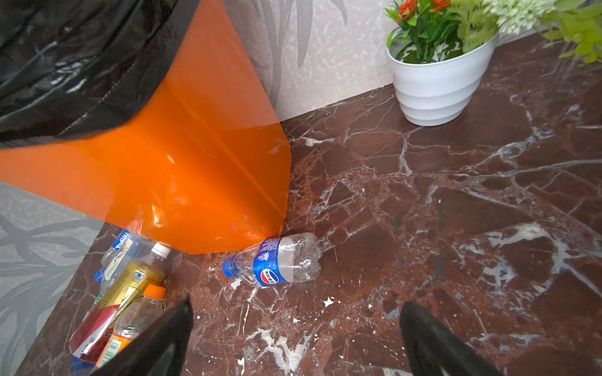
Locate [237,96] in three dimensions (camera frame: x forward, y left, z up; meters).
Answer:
(0.281, 0.074, 0.116)

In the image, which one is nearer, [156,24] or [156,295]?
[156,24]

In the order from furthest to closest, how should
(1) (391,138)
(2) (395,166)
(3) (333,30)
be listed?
(3) (333,30) > (1) (391,138) > (2) (395,166)

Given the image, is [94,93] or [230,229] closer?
[94,93]

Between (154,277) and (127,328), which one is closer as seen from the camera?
(127,328)

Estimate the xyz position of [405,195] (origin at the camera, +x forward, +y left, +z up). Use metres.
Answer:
(0.310, -0.165, -0.008)

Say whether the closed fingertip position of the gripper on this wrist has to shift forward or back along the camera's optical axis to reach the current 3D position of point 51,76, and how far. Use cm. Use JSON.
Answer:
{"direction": "forward", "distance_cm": 3.4}

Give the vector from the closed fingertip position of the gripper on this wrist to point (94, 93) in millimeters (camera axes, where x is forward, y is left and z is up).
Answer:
(46, 131, 111)

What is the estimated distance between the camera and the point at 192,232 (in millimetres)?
323

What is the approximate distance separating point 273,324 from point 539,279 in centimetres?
29.7

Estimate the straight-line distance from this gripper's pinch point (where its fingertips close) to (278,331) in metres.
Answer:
0.228

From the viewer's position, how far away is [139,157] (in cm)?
18.5

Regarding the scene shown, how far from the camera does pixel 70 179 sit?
0.216 metres

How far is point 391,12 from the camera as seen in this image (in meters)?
0.299

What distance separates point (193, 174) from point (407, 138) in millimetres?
335

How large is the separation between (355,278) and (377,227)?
0.073 m

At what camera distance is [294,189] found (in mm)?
404

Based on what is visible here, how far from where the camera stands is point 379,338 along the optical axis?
0.236 m

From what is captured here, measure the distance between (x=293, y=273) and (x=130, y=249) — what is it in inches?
13.67

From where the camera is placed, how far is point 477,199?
26.8 cm

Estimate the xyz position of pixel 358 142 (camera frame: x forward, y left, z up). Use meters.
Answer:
(0.399, -0.124, 0.083)

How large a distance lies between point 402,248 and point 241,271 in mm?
225

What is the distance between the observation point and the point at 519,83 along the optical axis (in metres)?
0.328

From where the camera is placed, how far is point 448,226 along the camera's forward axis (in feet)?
0.874

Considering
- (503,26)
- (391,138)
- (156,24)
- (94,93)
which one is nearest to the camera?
(94,93)

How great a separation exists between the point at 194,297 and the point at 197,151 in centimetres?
27.5

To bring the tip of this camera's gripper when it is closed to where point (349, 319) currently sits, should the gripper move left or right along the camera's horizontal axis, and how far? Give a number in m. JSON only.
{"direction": "right", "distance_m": 0.069}
